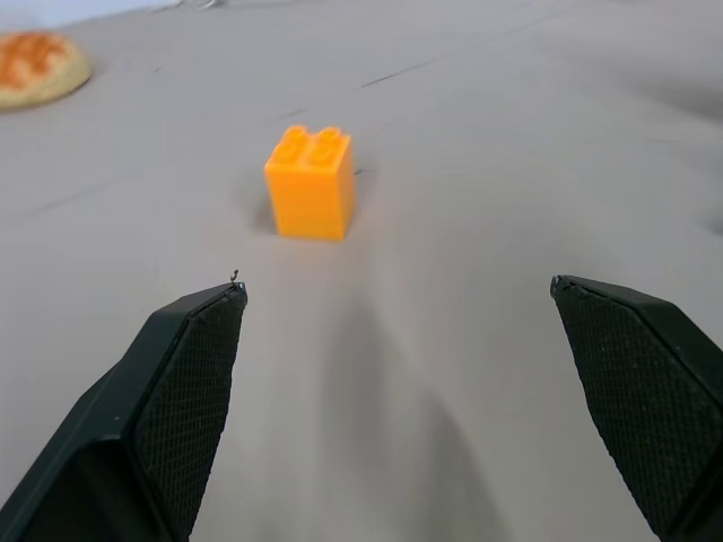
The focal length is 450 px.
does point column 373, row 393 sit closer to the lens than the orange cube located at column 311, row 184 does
Yes
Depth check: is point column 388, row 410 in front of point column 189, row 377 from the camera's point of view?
No
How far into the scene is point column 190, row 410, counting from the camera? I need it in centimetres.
7 cm
